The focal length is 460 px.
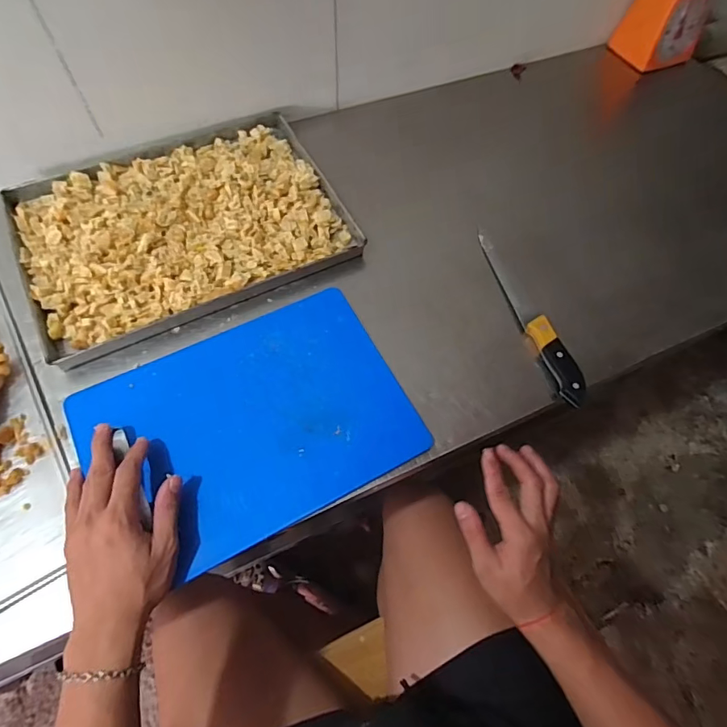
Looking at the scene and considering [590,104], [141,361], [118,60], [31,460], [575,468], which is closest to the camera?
[31,460]

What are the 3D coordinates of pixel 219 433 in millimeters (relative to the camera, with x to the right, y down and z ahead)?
(-158, 77, 506)

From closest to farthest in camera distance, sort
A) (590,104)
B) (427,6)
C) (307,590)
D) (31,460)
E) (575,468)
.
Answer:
1. (31,460)
2. (427,6)
3. (590,104)
4. (307,590)
5. (575,468)

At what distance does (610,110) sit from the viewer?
0.92m

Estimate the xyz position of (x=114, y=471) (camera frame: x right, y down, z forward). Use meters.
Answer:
(-0.236, 0.102, 0.434)

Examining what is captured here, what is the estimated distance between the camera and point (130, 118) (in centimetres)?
64.9

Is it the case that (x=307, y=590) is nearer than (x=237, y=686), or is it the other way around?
(x=237, y=686)

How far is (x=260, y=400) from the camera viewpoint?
0.53 metres

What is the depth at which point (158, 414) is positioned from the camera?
1.666 ft

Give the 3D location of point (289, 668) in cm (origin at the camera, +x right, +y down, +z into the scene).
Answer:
(-9.6, 39.9, 60.0)

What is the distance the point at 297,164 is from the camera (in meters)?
0.68

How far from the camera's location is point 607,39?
0.88 meters

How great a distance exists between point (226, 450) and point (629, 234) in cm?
66.7

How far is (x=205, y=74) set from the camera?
0.67 meters

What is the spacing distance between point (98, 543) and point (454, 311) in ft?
1.48

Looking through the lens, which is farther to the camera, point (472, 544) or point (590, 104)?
point (590, 104)

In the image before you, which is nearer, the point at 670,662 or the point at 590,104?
the point at 590,104

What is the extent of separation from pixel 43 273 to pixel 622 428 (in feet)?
4.84

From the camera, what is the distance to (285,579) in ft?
3.43

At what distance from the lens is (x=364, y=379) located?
1.752ft

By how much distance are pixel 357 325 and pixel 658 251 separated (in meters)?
0.48

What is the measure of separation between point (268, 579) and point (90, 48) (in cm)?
103.2

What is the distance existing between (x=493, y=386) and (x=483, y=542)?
0.18 m
